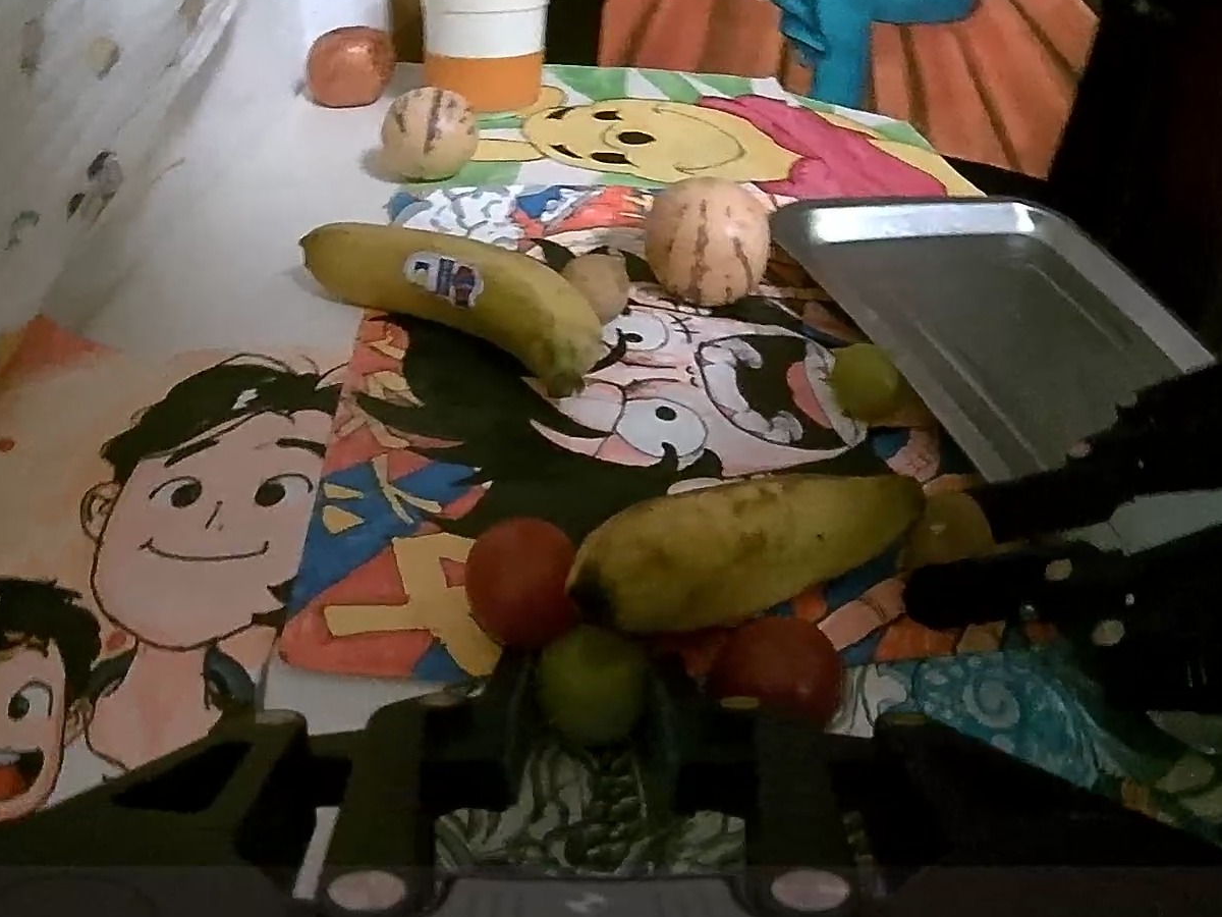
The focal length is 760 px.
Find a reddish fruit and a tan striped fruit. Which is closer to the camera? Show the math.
Reddish fruit: at (782, 662), depth: about 15.2 cm
Tan striped fruit: at (709, 225), depth: about 27.1 cm
Compare the depths: 15.2 < 27.1
Answer: reddish fruit
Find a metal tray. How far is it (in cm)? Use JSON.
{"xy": [1019, 331], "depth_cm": 30.1}
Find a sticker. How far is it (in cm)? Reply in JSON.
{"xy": [442, 276], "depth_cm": 25.5}
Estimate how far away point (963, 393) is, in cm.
26.6
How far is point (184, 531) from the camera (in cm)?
19.4
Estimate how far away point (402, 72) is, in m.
0.515
